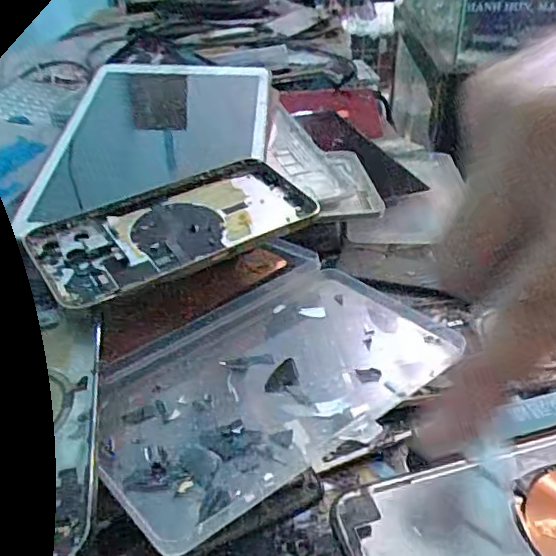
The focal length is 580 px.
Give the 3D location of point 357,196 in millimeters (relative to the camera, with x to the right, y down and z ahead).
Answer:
(59, -60, 431)

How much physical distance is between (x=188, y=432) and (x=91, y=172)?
423 millimetres

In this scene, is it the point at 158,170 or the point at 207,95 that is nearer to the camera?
the point at 207,95

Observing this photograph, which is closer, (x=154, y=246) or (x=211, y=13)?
(x=154, y=246)

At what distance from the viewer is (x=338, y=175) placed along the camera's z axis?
1.519ft

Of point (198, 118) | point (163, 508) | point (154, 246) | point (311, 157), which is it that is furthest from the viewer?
point (198, 118)

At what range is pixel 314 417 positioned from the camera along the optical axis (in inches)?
10.02

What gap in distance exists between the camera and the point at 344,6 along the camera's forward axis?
6.226 ft

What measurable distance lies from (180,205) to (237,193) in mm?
38

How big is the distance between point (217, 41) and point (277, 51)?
0.144 metres

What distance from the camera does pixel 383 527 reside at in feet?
0.586

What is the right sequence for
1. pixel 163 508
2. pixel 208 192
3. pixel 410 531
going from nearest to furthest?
pixel 410 531 → pixel 163 508 → pixel 208 192

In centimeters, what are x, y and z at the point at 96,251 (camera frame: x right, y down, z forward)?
(-10.1, -1.5, 32.4)

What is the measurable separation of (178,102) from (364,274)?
0.267 m

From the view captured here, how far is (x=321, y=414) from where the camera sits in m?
0.257

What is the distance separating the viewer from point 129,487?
226 mm

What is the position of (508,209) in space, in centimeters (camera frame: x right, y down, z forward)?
(7.0, -2.1, 17.8)

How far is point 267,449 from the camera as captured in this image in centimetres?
24.0

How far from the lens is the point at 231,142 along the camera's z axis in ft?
1.942

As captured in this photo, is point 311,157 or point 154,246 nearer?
point 154,246

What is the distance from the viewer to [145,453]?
0.241m

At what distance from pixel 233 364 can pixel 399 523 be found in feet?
0.430

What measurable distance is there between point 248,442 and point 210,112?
385 millimetres
